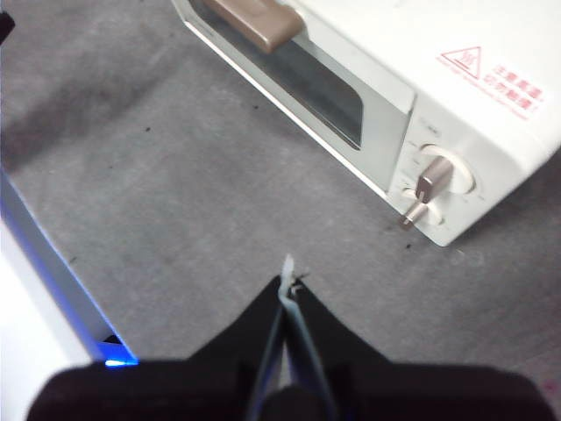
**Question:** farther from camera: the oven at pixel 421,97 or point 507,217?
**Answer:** Point 507,217.

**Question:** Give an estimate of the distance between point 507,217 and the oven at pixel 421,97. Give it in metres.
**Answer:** 0.223 m.

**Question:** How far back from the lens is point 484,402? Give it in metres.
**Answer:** 0.053 m.

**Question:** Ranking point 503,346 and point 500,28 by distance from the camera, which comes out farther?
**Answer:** Point 503,346.

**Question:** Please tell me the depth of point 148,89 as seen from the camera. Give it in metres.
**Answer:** 0.458 m.

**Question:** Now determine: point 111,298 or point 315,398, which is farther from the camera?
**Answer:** Point 111,298.

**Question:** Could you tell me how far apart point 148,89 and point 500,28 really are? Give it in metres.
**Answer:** 0.377 m.

